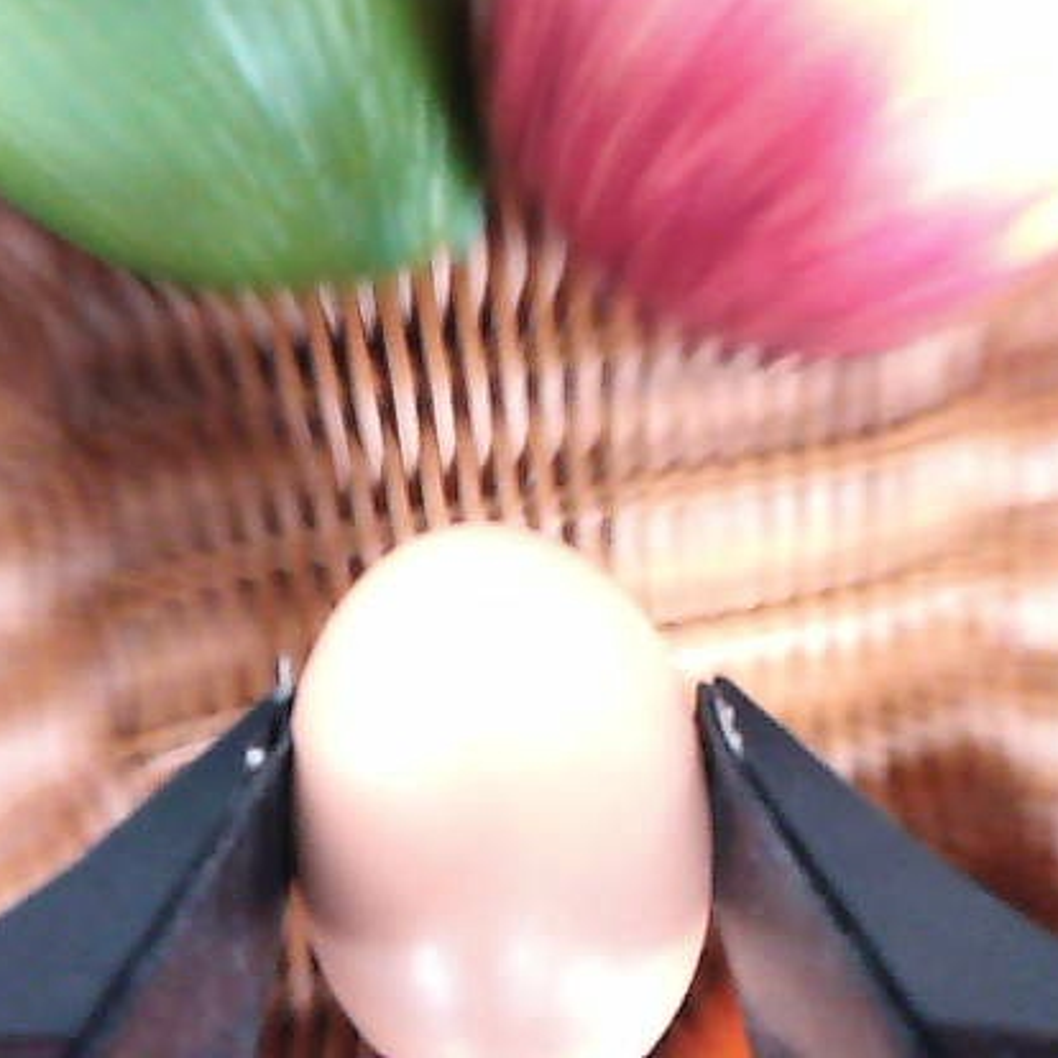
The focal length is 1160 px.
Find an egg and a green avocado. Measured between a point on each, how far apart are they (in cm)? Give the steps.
Egg: pixel (504, 813), depth ≈ 10.0 cm
Green avocado: pixel (175, 37), depth ≈ 11.2 cm
Gap in the image plane ≈ 7.8 cm
Depth gap = 11.2 - 10.0 = 1.2 cm
Distance = √(gap in the image plane² + depth gap²) = √(7.8² + 1.2²) = 7.9 cm
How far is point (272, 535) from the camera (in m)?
0.171
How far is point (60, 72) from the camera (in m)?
0.112
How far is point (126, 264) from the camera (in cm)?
12.8
